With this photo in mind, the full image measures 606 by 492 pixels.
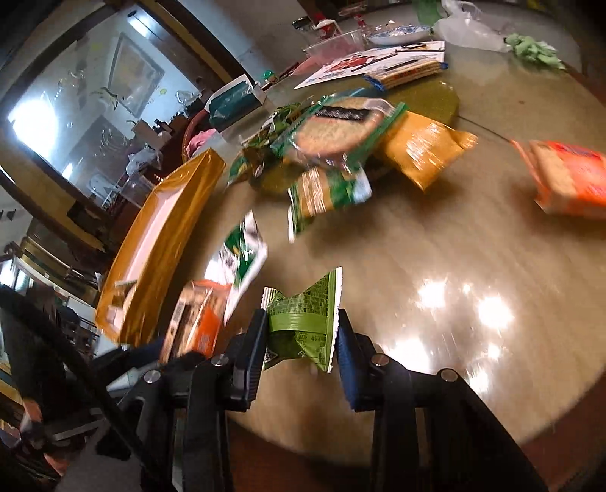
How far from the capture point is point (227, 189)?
1.208 feet

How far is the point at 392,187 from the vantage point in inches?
7.35

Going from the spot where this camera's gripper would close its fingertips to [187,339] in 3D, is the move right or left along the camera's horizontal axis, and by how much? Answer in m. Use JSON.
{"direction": "left", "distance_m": 0.084}

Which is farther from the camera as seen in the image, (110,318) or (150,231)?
(150,231)

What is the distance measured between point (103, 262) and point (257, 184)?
4.353 ft

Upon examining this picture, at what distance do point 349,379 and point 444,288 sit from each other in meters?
0.094

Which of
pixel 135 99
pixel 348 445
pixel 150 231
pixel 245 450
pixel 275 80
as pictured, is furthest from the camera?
pixel 135 99

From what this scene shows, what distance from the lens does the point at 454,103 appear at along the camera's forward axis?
17.0 cm

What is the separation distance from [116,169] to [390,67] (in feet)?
5.059

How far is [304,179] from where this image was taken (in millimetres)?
166

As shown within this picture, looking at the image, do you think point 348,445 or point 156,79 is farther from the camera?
point 156,79

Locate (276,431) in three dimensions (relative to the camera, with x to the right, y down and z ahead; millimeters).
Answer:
(-17, 126, 133)

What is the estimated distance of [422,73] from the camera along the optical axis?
0.205 m

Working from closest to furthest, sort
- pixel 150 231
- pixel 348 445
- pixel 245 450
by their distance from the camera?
pixel 348 445, pixel 245 450, pixel 150 231

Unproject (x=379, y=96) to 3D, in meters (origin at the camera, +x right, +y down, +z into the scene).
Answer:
(0.102, -0.205, 0.236)

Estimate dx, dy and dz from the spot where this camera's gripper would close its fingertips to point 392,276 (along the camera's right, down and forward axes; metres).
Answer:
(0.062, -0.022, 0.021)

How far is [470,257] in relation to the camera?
0.406ft

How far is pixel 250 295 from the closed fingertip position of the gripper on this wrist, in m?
0.098

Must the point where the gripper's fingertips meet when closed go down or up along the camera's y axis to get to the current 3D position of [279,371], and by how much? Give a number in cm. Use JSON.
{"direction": "down", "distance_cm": 5.0}

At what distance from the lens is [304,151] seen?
0.525ft

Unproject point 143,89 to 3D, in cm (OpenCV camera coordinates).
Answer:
(-109.1, -115.7, 103.2)

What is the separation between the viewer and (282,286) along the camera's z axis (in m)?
0.198

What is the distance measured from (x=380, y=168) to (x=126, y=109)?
5.913 feet

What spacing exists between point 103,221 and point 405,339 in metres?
1.487

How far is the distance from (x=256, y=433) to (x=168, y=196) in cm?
47.0

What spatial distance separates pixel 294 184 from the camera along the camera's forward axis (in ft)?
0.567
